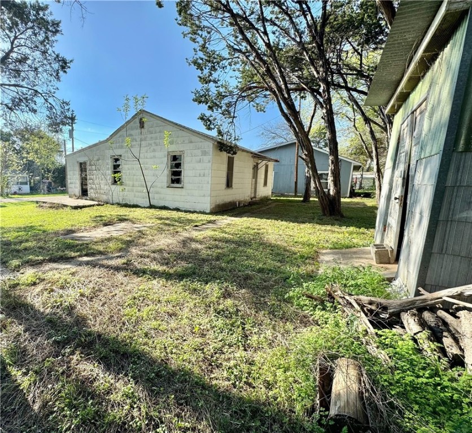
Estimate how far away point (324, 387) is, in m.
1.410
